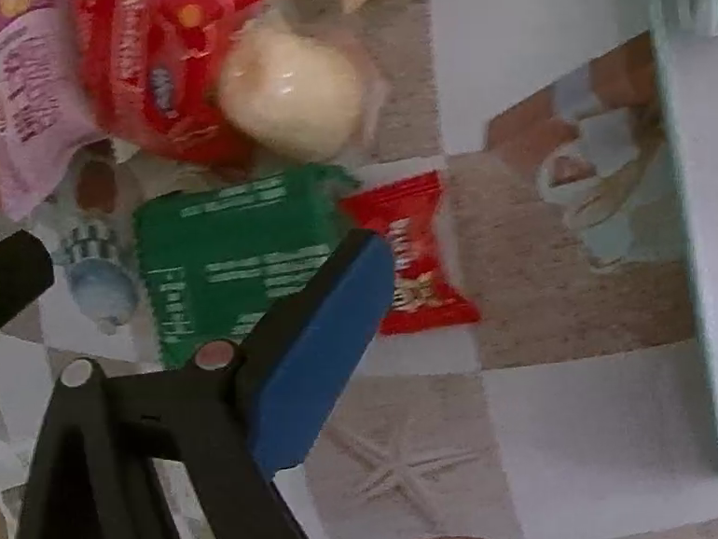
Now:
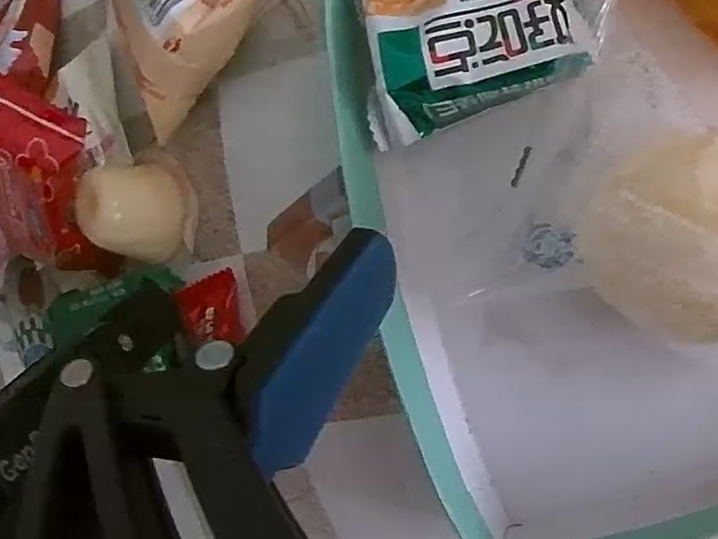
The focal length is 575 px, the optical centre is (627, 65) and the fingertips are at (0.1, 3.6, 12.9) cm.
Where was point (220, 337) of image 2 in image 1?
[411, 259]
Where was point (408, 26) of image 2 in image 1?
out of view
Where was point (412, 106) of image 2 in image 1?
out of view
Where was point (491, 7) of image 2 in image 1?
out of view
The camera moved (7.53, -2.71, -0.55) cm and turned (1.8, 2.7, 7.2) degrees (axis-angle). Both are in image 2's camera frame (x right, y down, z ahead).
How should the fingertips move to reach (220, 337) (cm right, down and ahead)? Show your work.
Same point in image 1: (411, 259)
Lens distortion: too large to triangulate
Depth by eye ≈ 13.2 cm
Right of the camera ≈ -12.9 cm
Down from the camera ≈ 8.6 cm
Offset = (right, down, depth) - fingertips = (-12.9, 8.6, 13.2) - (0.1, 3.6, 12.9) = (-13.0, 5.0, 0.3) cm
Between the fingers? no
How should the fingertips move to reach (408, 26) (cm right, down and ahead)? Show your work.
Same point in image 1: out of view, so can't triangulate
Depth by eye ≈ 14.6 cm
Right of the camera ≈ -5.9 cm
Down from the camera ≈ -1.0 cm
Offset = (right, down, depth) - fingertips = (-5.9, -1.0, 14.6) - (0.1, 3.6, 12.9) = (-6.0, -4.6, 1.7) cm
Between the fingers? no
